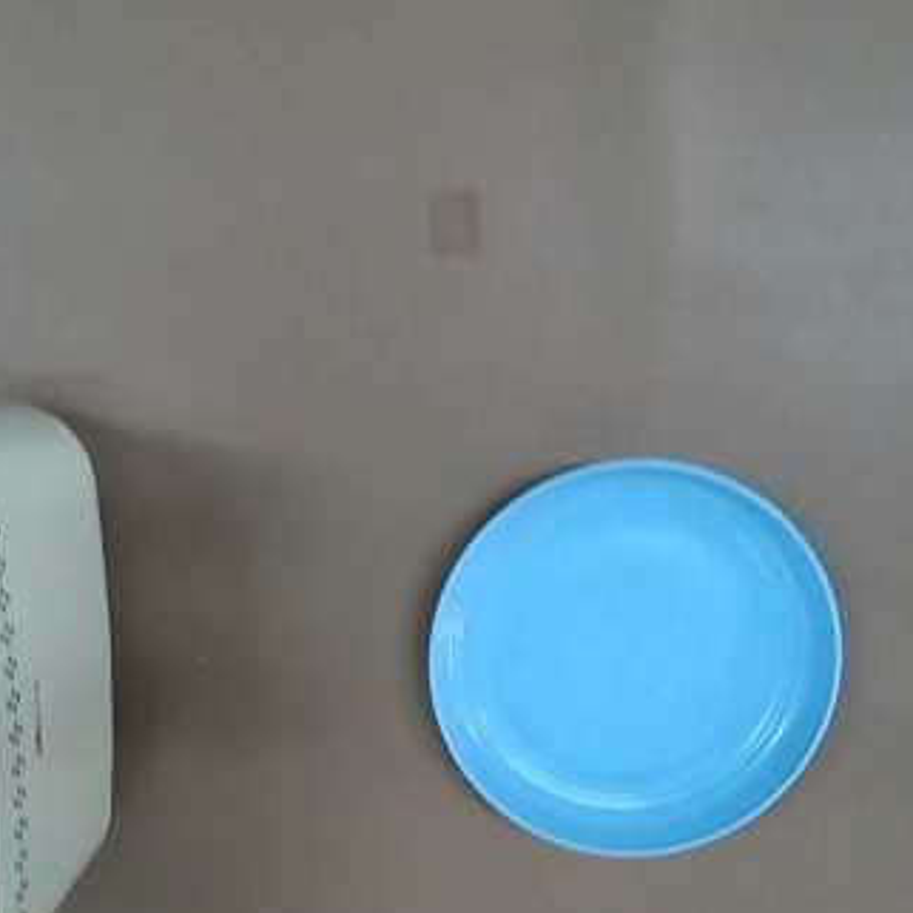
Q: If this image were split down the middle into two tiles, which tile would hold the part of the blue plate at pixel (638, 629), right or left?
A: right
Q: For the slowest grab of the blue plate at pixel (638, 629), should the gripper parked at the right or left edge of the picture be used?
A: left
